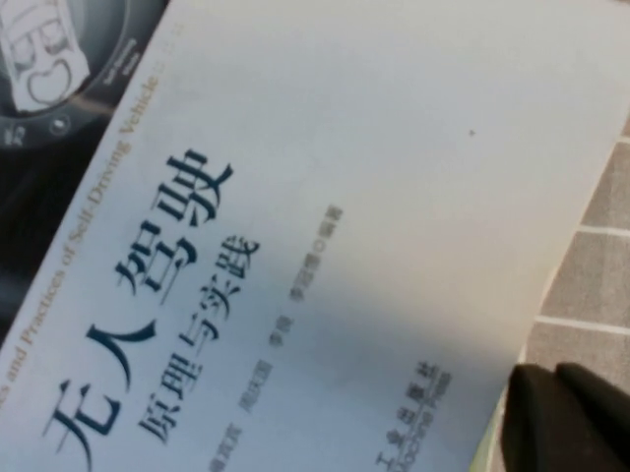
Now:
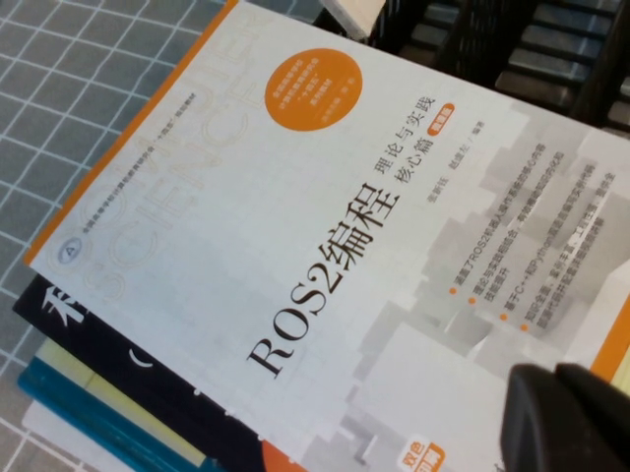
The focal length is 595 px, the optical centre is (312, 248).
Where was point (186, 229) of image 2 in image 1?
out of view
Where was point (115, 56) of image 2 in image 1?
out of view
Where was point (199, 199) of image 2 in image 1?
out of view
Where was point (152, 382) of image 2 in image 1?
out of view
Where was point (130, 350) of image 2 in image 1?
out of view
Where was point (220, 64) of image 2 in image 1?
out of view
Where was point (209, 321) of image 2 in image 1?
out of view
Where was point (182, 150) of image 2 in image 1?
out of view
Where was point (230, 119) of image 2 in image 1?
out of view
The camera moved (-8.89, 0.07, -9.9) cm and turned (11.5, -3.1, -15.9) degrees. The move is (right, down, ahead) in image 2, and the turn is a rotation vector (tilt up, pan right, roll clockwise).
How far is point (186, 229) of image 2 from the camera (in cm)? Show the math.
Match in image 1: out of view, so can't triangulate
Depth: about 29.4 cm
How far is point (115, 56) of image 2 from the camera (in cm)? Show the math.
Match in image 1: out of view, so can't triangulate
Depth: about 54.3 cm
